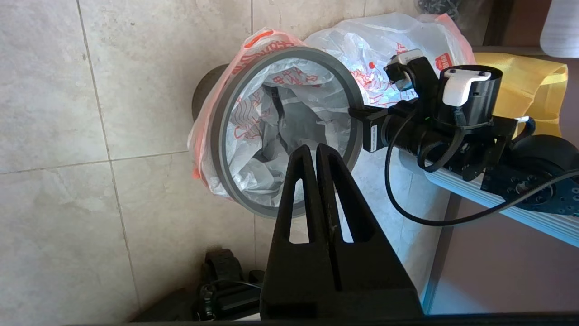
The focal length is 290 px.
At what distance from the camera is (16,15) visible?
46.8 cm

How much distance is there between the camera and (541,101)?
24.34 inches

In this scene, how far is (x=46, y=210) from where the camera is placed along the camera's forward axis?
0.57m

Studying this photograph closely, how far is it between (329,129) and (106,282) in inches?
23.91

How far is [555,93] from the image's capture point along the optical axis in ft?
1.95

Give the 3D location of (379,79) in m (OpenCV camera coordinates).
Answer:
(0.209, -0.197, 0.668)

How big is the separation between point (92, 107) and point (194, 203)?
0.29 meters

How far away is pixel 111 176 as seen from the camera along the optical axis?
600 mm

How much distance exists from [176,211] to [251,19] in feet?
1.51

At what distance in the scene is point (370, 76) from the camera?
670 mm

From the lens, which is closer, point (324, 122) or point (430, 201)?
point (324, 122)

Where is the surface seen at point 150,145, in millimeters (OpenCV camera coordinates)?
(-286, -44, 613)

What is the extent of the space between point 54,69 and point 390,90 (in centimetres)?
68.0

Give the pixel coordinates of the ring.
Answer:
(217, 136)

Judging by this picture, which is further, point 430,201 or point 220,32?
point 430,201

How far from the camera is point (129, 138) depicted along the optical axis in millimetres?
593

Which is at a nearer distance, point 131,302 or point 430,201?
point 131,302

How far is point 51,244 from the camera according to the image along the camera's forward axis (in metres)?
0.59
